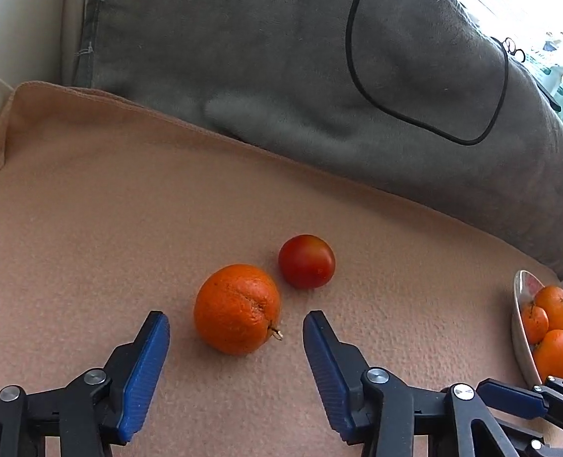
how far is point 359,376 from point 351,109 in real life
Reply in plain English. Somewhere around 8 inches.
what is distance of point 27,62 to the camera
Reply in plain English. 5 inches.
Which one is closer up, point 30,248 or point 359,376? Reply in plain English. Looks like point 359,376.
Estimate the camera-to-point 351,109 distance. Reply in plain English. 8 inches.
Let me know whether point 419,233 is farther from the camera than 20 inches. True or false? False.
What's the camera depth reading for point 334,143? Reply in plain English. It's roughly 9 inches from the lens.
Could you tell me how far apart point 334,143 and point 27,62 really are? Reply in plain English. Straight line: 10 inches.
